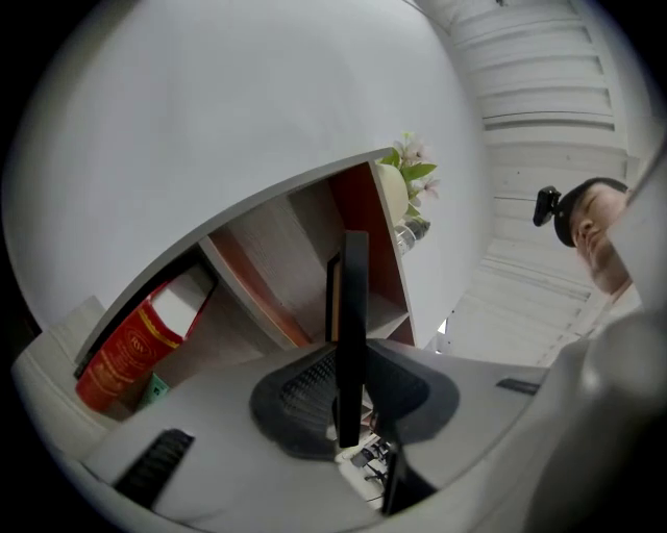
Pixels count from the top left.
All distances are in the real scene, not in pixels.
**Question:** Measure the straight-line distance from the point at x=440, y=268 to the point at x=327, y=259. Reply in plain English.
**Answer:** About 56.3cm apart.

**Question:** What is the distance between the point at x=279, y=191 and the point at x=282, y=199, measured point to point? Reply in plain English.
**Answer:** Just about 12.6cm.

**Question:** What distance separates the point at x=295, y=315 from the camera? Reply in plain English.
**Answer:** 32.9cm from the camera.

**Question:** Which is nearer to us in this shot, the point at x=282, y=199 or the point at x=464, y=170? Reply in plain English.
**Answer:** The point at x=282, y=199 is in front.

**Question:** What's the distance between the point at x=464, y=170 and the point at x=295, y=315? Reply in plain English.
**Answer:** It's about 97.8cm.

